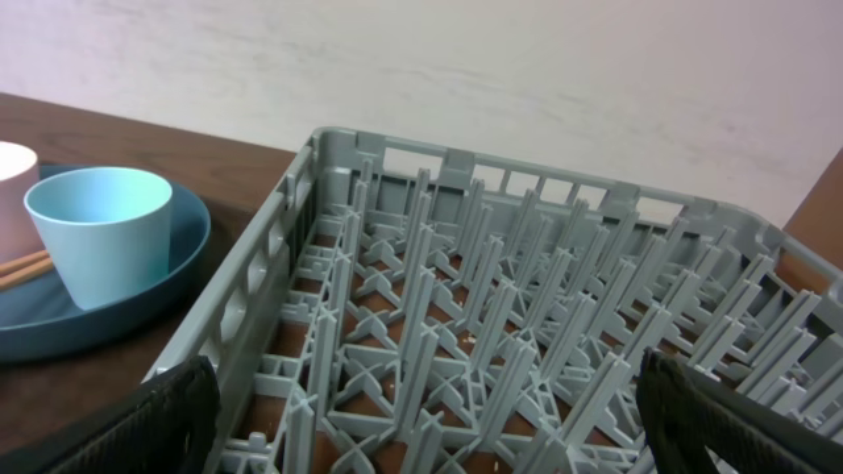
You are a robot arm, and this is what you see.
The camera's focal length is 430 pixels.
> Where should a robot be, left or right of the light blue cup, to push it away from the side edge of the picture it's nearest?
left
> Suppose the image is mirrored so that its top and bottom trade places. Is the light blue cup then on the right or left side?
left
